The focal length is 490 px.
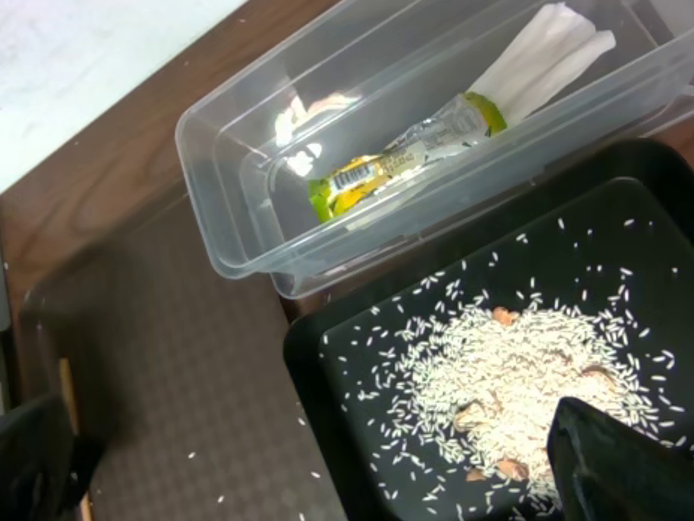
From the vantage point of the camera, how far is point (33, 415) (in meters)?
0.080

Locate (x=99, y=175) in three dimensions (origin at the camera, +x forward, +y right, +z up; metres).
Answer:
(0.494, -0.264, 0.090)

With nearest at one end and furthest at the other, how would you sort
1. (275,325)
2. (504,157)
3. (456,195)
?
1. (504,157)
2. (456,195)
3. (275,325)

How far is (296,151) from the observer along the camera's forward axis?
40.2 cm

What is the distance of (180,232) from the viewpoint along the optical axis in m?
0.441

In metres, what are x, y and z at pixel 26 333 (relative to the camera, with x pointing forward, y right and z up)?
(0.495, -0.348, -0.079)

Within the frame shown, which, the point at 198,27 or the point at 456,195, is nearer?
the point at 456,195

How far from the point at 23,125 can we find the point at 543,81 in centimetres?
49.2

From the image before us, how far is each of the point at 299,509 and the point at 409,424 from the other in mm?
108

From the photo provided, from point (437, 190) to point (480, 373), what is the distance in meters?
0.126

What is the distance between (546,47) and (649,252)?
0.471ft

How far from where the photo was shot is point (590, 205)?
32.5cm

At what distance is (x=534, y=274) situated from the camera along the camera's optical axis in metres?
0.329

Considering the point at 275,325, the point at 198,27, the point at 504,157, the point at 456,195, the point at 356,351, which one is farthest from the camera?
the point at 198,27

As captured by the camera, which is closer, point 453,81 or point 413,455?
point 413,455

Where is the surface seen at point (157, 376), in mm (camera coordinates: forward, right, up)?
(425, -172, -105)

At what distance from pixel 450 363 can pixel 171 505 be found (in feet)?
0.875

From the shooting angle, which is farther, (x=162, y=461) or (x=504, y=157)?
(x=162, y=461)

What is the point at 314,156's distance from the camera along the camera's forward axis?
39.8cm

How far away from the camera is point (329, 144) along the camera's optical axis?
39.6 cm

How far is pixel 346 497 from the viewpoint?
0.323 m

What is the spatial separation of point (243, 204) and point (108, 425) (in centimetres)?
25.3

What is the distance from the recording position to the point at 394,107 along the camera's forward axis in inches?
15.15
